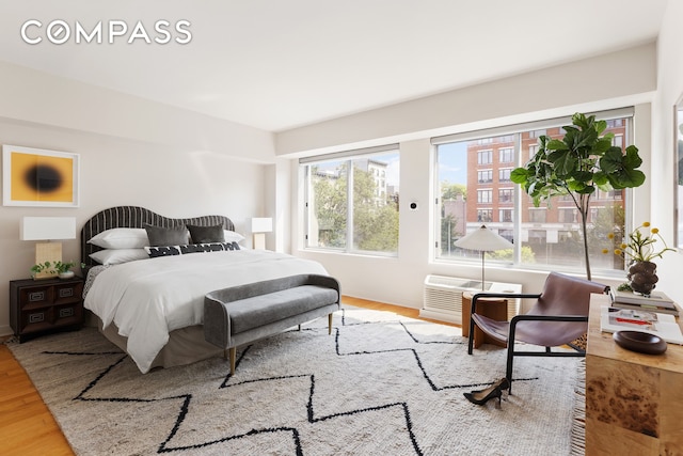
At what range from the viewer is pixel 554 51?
3020mm

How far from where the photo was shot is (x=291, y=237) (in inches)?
243

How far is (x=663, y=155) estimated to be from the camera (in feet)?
8.46

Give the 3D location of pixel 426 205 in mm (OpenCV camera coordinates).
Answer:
(1095, -289, 4520)

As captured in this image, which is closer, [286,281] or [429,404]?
[429,404]

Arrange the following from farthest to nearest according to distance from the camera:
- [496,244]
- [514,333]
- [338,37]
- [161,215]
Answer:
[161,215] > [496,244] > [338,37] > [514,333]

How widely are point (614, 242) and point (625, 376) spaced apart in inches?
115

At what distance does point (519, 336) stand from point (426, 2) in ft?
7.77

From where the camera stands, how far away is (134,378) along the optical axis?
2568 mm

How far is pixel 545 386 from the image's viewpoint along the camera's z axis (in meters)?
2.48

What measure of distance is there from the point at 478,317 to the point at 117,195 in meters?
4.29

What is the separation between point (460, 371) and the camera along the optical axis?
8.82ft

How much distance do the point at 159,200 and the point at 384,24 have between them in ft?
12.0

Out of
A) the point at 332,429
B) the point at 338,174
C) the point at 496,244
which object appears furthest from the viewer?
the point at 338,174

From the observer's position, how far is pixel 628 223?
335cm

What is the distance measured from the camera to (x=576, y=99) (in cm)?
320

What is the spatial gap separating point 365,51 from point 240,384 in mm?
2840

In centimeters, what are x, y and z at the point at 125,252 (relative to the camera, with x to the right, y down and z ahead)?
(-235, 27, 382)

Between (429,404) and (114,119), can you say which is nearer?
(429,404)

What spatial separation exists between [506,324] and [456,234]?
1.84 metres

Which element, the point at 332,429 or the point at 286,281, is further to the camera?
the point at 286,281

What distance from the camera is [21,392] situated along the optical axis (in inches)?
93.7

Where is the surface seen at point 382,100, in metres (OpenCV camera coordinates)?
(0.50, -1.56, 4.29)
